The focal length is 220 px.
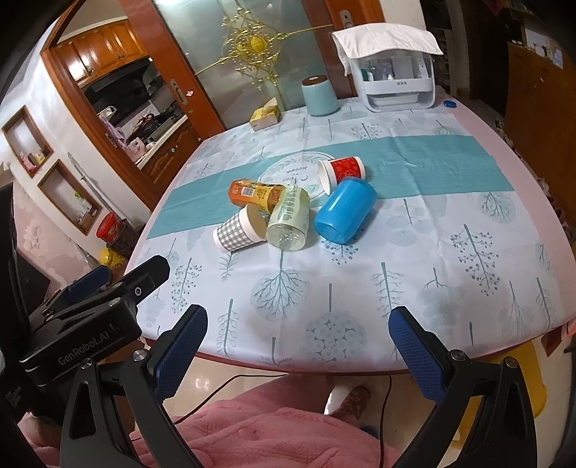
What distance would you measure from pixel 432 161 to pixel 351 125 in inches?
11.68

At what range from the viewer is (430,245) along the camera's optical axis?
1.015 ft

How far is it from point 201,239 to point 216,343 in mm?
261

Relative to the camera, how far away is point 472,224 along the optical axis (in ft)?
0.978

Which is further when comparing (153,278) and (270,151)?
(270,151)

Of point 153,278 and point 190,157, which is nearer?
point 153,278

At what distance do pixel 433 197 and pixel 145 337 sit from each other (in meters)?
0.699

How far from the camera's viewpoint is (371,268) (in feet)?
1.064

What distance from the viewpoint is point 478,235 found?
283 mm

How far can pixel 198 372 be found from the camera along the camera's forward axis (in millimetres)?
1057

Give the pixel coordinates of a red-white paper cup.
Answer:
[342, 172]

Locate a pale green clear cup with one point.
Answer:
(290, 219)

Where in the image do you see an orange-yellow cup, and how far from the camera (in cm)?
(257, 194), 42.4 cm

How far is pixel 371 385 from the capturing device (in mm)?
788

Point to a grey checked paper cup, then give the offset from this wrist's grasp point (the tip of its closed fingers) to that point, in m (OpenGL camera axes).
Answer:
[237, 230], offset (-0.106, 0.065, -0.252)

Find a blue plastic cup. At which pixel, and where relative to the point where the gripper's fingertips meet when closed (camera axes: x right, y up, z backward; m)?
(343, 212), offset (0.072, 0.089, -0.204)

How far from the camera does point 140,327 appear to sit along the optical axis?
0.402 m

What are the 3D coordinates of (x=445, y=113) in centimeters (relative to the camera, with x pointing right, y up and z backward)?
(50.4, 45.3, -51.6)

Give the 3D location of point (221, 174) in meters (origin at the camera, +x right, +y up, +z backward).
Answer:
(-0.242, 0.232, -0.652)

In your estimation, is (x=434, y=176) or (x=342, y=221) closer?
(x=342, y=221)

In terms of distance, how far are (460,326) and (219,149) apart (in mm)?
936

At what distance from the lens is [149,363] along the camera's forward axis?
6.1 cm
